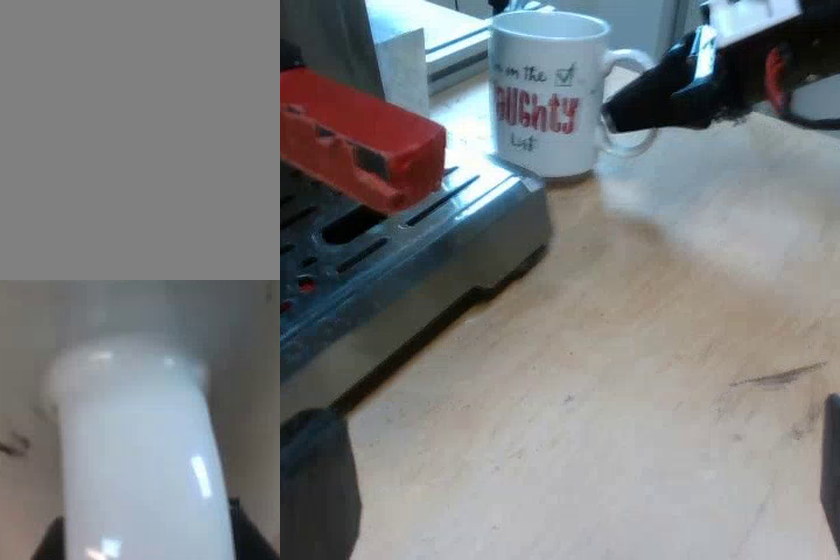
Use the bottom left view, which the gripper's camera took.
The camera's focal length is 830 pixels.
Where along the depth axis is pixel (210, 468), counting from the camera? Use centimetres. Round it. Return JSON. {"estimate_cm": 9}
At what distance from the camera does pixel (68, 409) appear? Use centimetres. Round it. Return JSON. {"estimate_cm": 9}
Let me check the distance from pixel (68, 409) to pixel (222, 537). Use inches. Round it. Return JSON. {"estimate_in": 1}
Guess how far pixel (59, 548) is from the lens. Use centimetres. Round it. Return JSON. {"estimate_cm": 9}
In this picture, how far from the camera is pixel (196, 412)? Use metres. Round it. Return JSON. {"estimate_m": 0.09}
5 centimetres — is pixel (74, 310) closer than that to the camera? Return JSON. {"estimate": false}
